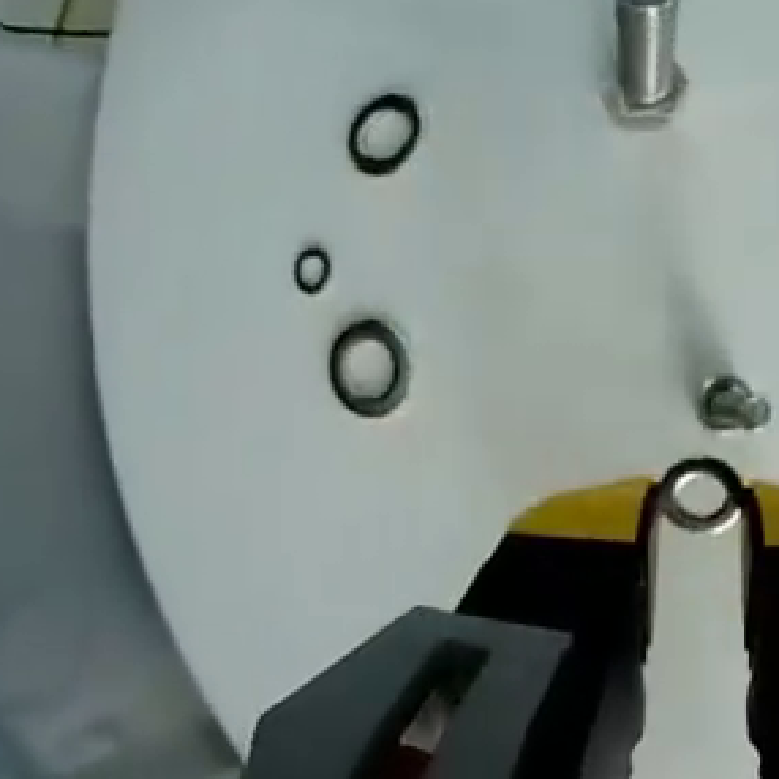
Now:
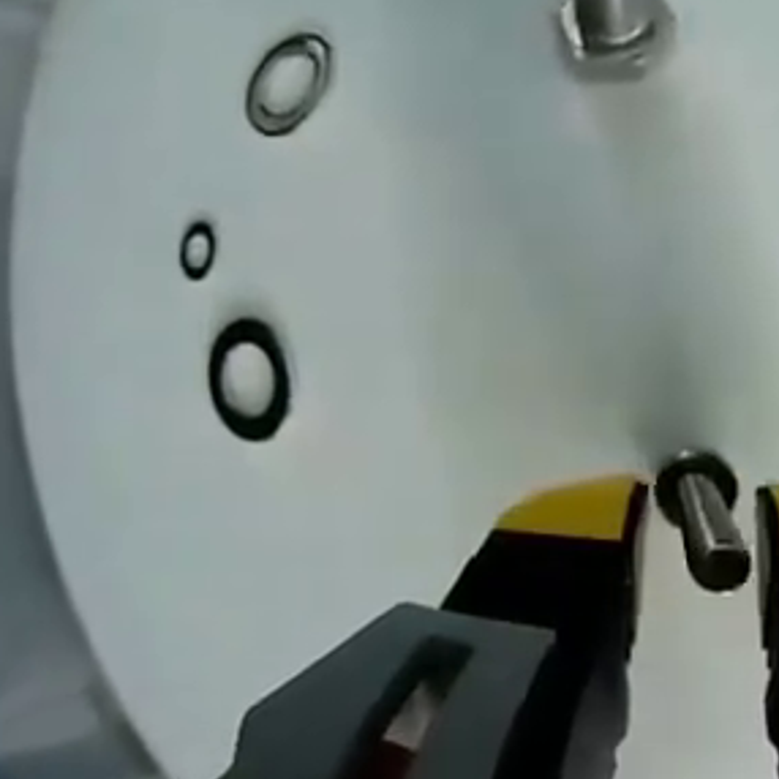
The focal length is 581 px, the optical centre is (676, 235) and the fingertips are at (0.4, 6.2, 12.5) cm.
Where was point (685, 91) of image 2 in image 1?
[699, 133]
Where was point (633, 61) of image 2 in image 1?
[662, 114]
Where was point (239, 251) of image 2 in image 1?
[349, 269]
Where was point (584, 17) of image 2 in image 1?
[625, 84]
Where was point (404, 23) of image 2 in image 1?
[477, 85]
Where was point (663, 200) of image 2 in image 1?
[689, 217]
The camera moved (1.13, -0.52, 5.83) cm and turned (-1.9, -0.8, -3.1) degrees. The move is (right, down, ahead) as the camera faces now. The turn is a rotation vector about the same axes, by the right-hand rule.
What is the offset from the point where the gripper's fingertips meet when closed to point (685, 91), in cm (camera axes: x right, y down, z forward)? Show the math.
Same point in image 1: (699, 133)
Lens distortion: small
With the camera's turn undone = (699, 133) rotated by (1.9, 0.8, 3.1) degrees = (713, 115)
Disparity in x = 713 - 685 = 28 px
Pixels from centre = 713 - 676 = 37 px
Depth = (focal length * move right - pixels from centre * move ahead) / disparity = (581 * 1.13 - 37 * 5.83) / 28 = (656.53 - 215.71) / 28 = 440.82 / 28 = 15.7 cm
Right of the camera = (x - centre x) * depth / focal length = (685 - 676) * 15.7 / 581 = 0.2 cm
Down from the camera = (y - centre y) * depth / focal length = (91 - 235) * 15.7 / 581 = -3.9 cm
Offset = (right, down, depth) - fingertips = (0.2, -3.9, 15.7) - (0.4, 6.2, 12.5) = (-0.2, -10.1, 3.2) cm
Between the fingers? no
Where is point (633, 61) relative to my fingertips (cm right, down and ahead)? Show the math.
Same point in image 1: (662, 114)
Lens distortion: small
With the camera's turn undone = (662, 114) rotated by (1.9, 0.8, 3.1) degrees = (677, 93)
Disparity in x = 677 - 633 = 44 px
Pixels from centre = 677 - 676 = 1 px
Depth = (focal length * move right - pixels from centre * move ahead) / disparity = (581 * 1.13 - 1 * 5.83) / 44 = (656.53 - 5.83) / 44 = 650.7 / 44 = 14.8 cm
Right of the camera ~ -1.1 cm
Down from the camera ~ -4.6 cm
Offset = (right, down, depth) - fingertips = (-1.1, -4.6, 14.8) - (0.4, 6.2, 12.5) = (-1.5, -10.8, 2.3) cm
Between the fingers? no
